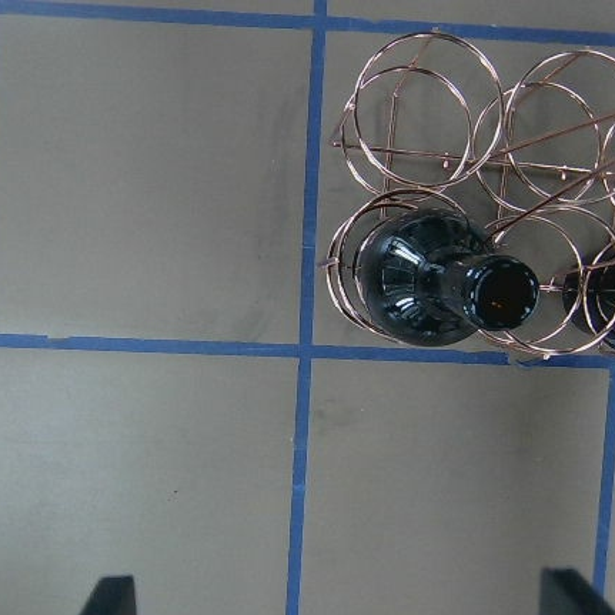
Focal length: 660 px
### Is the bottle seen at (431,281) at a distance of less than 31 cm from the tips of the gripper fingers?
Yes

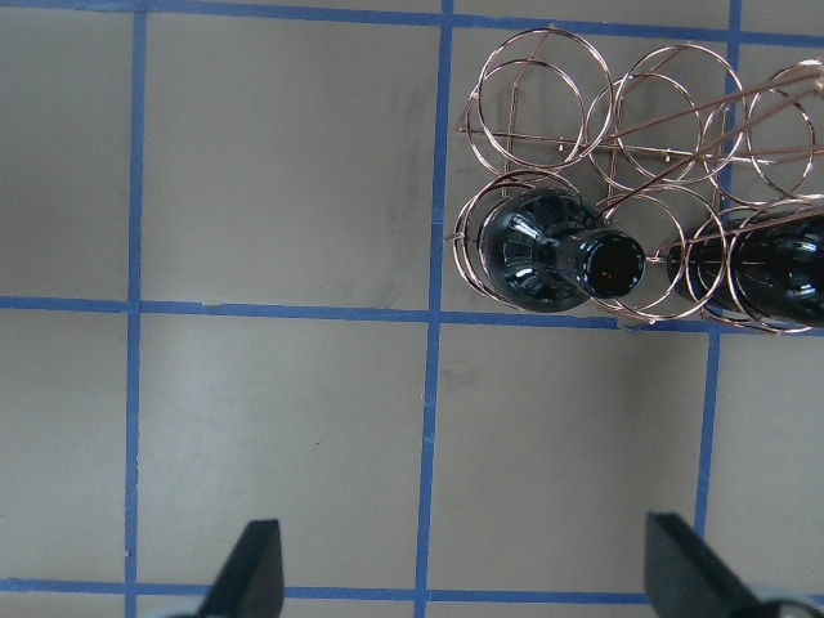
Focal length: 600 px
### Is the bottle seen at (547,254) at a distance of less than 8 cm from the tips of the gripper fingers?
No

